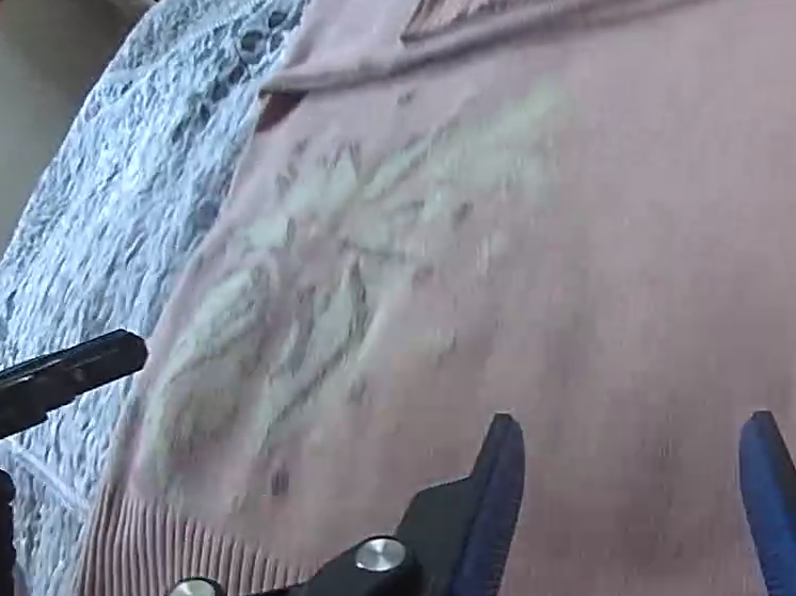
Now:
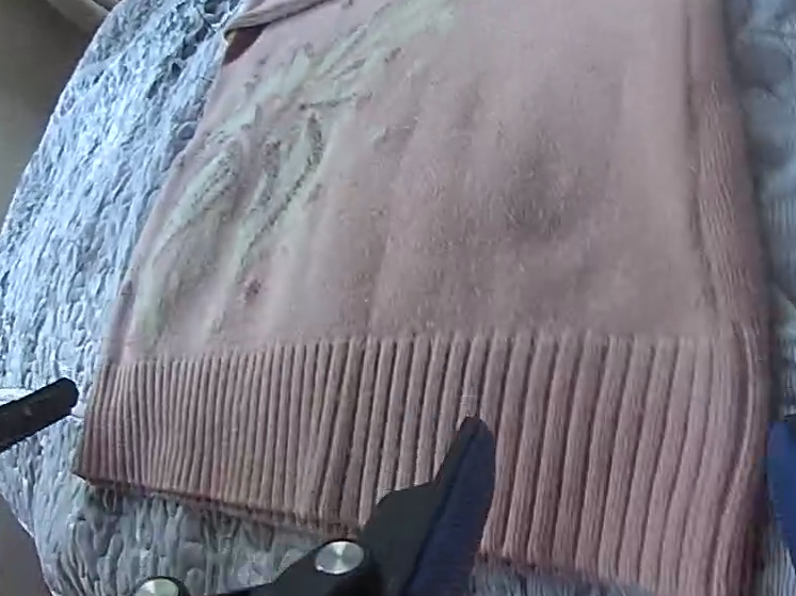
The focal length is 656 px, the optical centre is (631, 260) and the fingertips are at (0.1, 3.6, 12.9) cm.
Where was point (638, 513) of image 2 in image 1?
out of view
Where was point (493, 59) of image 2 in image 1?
[598, 268]
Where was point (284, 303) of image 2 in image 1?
[319, 521]
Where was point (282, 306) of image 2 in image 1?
[316, 524]
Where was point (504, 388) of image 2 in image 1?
out of view
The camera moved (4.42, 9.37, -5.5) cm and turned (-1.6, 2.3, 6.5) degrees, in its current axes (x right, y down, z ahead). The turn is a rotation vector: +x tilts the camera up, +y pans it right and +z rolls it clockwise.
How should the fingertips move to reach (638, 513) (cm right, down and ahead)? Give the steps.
Match in image 1: out of view, so can't triangulate
Estimated depth ≈ 18.2 cm
Right of the camera ≈ 0.2 cm
Down from the camera ≈ 7.4 cm
Offset = (right, down, depth) - fingertips = (0.2, 7.4, 18.2) - (0.1, 3.6, 12.9) = (0.1, 3.8, 5.3) cm
Would closing now pinch that exact spot? no
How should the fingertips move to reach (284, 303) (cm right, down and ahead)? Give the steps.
Match in image 1: (319, 521)
Lens distortion: too large to triangulate
Estimated depth ≈ 28.5 cm
Right of the camera ≈ -16.8 cm
Down from the camera ≈ 2.1 cm
Offset = (right, down, depth) - fingertips = (-16.8, 2.1, 28.5) - (0.1, 3.6, 12.9) = (-16.9, -1.5, 15.6) cm
Would closing now pinch that exact spot? no
